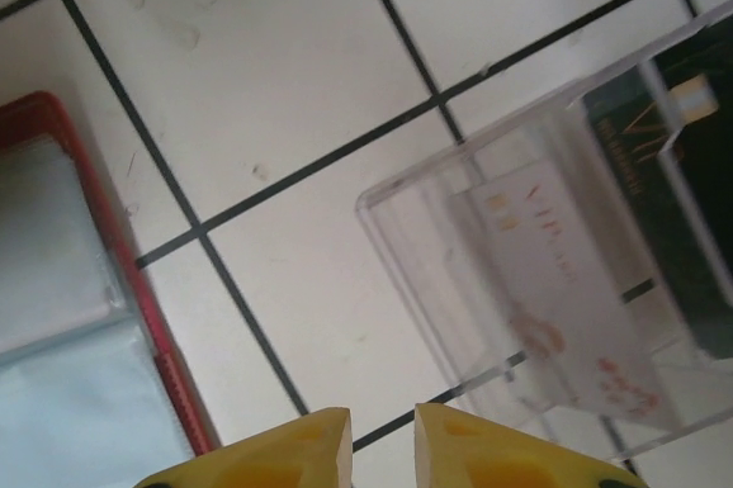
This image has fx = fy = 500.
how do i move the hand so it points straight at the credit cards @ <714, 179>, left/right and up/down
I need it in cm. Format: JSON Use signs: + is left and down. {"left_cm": -9.2, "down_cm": -2.8}
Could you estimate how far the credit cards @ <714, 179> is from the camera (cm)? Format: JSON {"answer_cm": 13.6}
